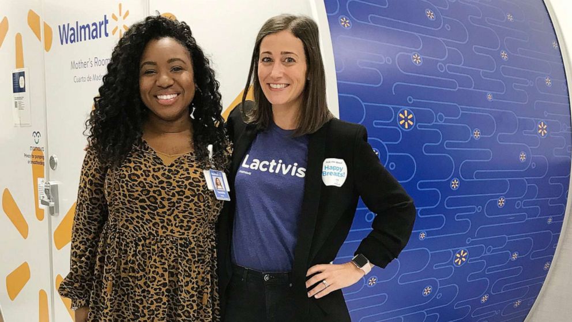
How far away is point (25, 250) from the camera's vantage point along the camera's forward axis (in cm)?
322

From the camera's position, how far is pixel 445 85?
83.6 inches

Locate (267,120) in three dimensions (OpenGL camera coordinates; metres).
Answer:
(-0.06, 0.13, -1.56)

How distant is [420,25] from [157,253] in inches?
54.0

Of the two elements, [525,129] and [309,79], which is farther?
[525,129]

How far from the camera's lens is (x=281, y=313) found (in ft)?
4.76

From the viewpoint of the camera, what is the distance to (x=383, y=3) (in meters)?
1.92

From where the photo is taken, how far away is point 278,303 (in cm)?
145

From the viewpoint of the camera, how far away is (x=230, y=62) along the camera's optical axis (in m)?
1.93

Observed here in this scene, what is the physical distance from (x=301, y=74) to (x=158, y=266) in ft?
2.33

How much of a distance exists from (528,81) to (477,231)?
0.87 meters

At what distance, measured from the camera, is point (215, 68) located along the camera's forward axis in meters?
2.01

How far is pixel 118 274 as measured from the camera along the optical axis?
1526 mm

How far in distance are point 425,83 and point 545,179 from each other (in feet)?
3.71

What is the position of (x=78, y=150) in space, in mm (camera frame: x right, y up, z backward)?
(-1110, 54, -2684)

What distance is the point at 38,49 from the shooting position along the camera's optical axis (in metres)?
2.94

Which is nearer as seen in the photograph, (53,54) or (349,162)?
(349,162)

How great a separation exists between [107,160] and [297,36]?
0.67 m

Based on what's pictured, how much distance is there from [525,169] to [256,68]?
1693 millimetres

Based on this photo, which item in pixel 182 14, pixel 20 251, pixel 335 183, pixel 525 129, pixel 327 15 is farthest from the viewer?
pixel 20 251

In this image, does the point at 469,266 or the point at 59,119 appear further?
the point at 59,119

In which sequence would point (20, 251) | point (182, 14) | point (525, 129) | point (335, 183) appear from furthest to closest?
point (20, 251)
point (525, 129)
point (182, 14)
point (335, 183)

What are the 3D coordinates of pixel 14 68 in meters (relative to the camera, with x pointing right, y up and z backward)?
(-1.70, 0.58, -3.15)
